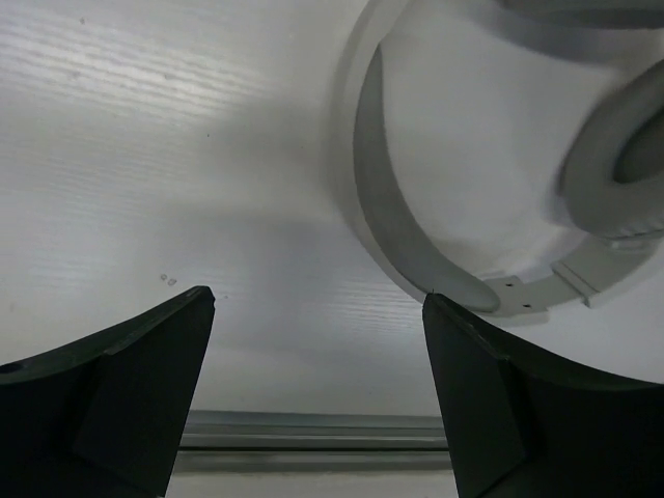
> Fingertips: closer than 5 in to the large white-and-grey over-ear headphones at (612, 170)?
no
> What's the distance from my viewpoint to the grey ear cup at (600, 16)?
~7.1 in
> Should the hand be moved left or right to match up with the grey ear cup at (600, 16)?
right
